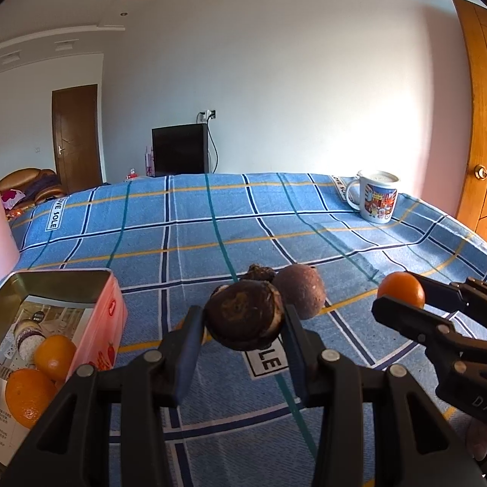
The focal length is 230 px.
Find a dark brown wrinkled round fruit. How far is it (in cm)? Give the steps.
Location: (244, 314)
Endpoints: (205, 315), (283, 315)
Size in pixels = 283 - 205 = 78 px
Actual size ≈ 3.8 cm
Distance from the camera = focal length × actual size / size in pixels = 230 × 3.8 / 78 = 11.2 cm
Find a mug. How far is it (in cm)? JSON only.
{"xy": [377, 198], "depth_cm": 39.5}
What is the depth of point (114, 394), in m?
0.06
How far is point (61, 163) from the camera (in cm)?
288.7
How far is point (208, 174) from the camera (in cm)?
44.9
